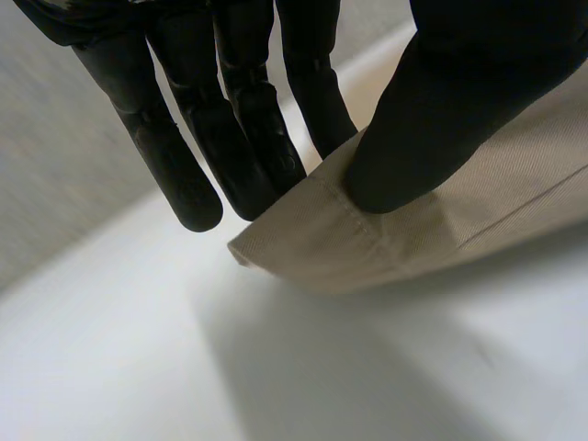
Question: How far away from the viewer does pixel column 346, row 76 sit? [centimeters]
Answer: 59 cm from the camera.

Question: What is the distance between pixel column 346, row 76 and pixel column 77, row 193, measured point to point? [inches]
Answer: My estimate is 18 in.

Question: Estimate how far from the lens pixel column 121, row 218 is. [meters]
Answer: Its depth is about 0.51 m.

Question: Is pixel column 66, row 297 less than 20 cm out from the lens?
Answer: no

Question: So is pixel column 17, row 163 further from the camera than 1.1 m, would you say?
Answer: no

